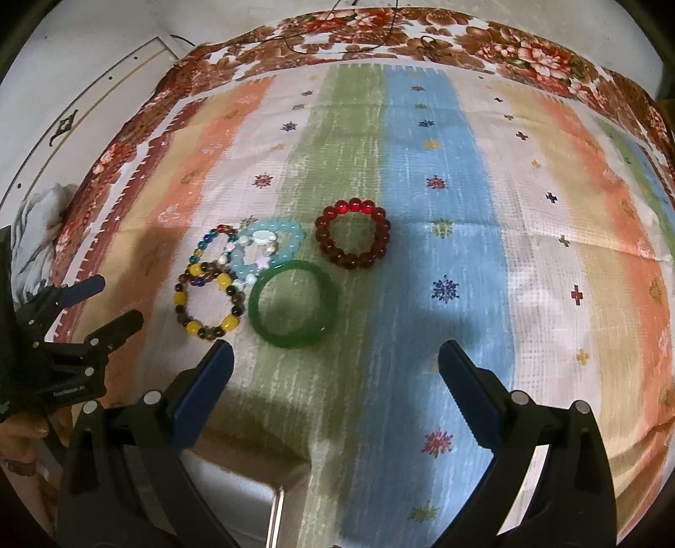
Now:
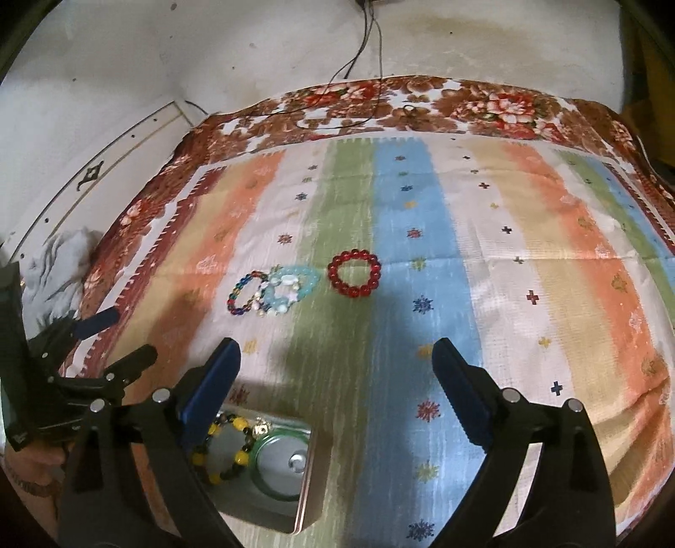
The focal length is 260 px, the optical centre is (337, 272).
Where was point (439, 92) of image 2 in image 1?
[463, 28]
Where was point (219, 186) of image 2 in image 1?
[196, 119]
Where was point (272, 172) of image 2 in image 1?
[257, 100]
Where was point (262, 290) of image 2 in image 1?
[228, 252]
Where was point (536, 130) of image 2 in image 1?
[571, 89]
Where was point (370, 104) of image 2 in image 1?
[381, 31]
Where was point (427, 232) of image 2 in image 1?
[454, 184]
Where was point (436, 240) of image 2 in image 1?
[465, 198]
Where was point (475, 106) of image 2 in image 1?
[504, 49]
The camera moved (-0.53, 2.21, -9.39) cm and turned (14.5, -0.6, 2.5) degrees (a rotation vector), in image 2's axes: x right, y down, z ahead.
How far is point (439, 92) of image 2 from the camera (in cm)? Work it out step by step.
In image 1: (463, 28)
Lens distortion: too large to triangulate
Estimated depth ≈ 66.3 cm
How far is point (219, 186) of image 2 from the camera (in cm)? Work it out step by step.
In image 1: (196, 119)
Lens distortion: too large to triangulate
Estimated depth ≈ 57.5 cm
